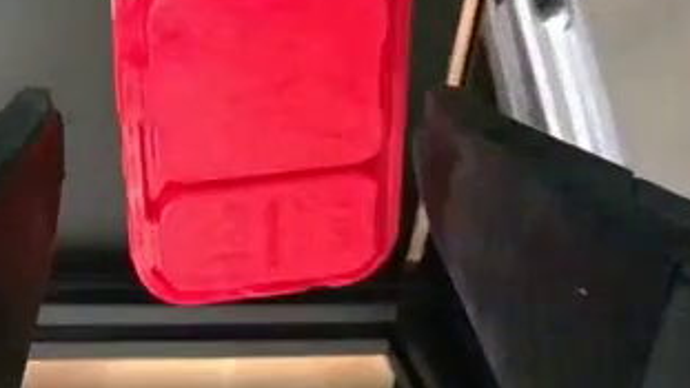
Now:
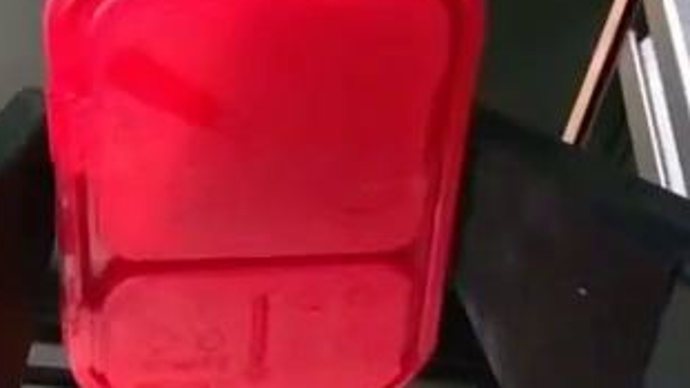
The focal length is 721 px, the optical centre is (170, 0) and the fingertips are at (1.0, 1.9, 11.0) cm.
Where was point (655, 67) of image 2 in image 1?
[507, 20]
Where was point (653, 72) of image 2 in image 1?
[506, 24]
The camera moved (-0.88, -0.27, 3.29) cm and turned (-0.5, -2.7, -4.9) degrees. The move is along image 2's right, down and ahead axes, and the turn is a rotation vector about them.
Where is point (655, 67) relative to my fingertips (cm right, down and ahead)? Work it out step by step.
In image 1: (507, 20)
Lens distortion: small
With the camera's turn undone = (507, 20) rotated by (0.5, 2.7, 4.9) degrees = (546, 45)
Parallax in x = 546 - 655 = -109 px
Pixels from centre = 546 - 170 = 376 px
Depth = (focal length * move right - pixels from centre * move ahead) / parallax = (721 * (-0.88) - 376 * 3.29) / (-109) = (-634.48 - 1237.04) / (-109) = -1871.52 / (-109) = 17.2 cm
Right of the camera = (x - centre x) * depth / focal length = (655 - 170) * 17.2 / 721 = 11.6 cm
Down from the camera = (y - centre y) * depth / focal length = (67 - 0) * 17.2 / 721 = 1.6 cm
Offset = (right, down, depth) - fingertips = (11.6, 1.6, 17.2) - (1.0, 1.9, 11.0) = (10.6, -0.3, 6.2) cm
Would closing now pinch that exact spot? no
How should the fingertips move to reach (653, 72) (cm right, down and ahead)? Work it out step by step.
In image 1: (506, 24)
Lens distortion: small
With the camera's turn undone = (506, 24) rotated by (0.5, 2.7, 4.9) degrees = (545, 49)
Parallax in x = 545 - 653 = -108 px
Pixels from centre = 545 - 170 = 375 px
Depth = (focal length * move right - pixels from centre * move ahead) / parallax = (721 * (-0.88) - 375 * 3.29) / (-108) = (-634.48 - 1233.75) / (-108) = -1868.23 / (-108) = 17.3 cm
Right of the camera ≈ 11.8 cm
Down from the camera ≈ 1.7 cm
Offset = (right, down, depth) - fingertips = (11.8, 1.7, 17.3) - (1.0, 1.9, 11.0) = (10.8, -0.2, 6.3) cm
Would closing now pinch that exact spot? no
